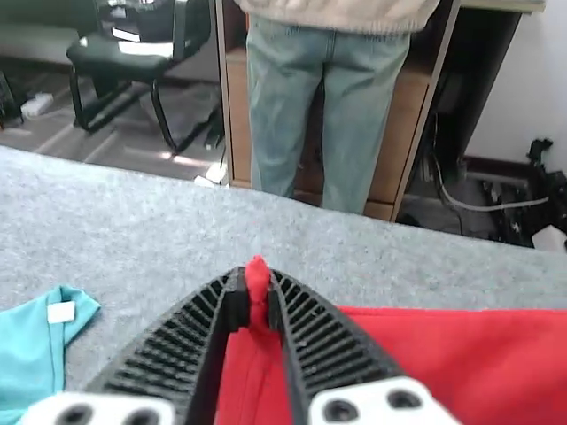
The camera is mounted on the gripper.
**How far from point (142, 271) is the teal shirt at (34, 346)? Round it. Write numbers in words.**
Nine centimetres

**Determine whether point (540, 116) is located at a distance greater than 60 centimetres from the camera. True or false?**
True

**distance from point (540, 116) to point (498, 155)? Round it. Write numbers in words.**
Twenty-one centimetres

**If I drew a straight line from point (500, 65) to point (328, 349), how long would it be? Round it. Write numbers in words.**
One hundred sixty-three centimetres

